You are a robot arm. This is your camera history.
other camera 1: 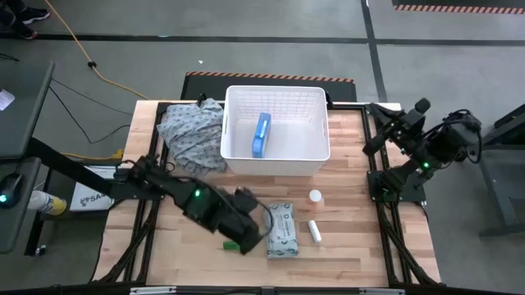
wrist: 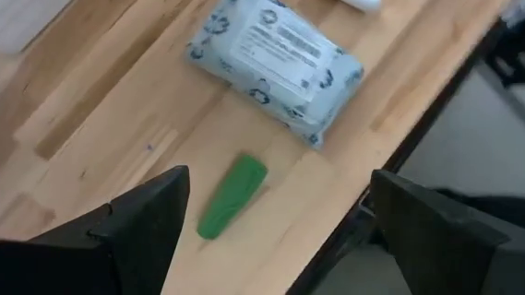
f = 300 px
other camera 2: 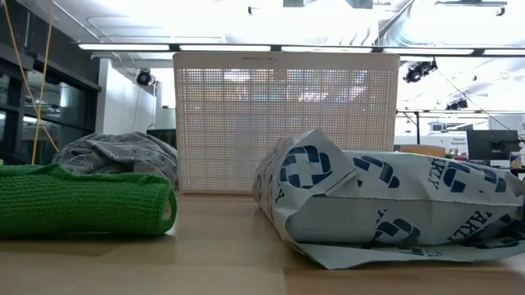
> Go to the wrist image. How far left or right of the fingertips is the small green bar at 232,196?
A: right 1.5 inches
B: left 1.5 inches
B
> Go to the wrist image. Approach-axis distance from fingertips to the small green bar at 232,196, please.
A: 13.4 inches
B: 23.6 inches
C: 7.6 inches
C
